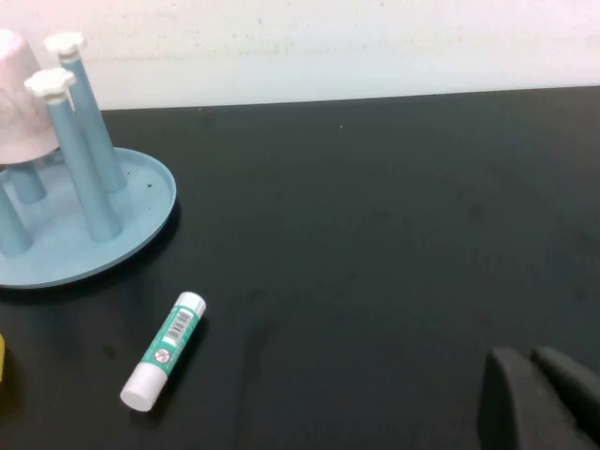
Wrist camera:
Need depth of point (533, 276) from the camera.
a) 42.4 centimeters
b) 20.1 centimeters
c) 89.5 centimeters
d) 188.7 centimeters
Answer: a
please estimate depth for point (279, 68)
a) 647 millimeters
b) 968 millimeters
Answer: a
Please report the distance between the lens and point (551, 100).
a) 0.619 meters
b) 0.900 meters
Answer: a
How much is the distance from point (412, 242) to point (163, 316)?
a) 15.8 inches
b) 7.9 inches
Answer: b
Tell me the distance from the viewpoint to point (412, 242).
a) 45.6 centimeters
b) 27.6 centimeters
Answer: a
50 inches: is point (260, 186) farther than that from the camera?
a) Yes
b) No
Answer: b
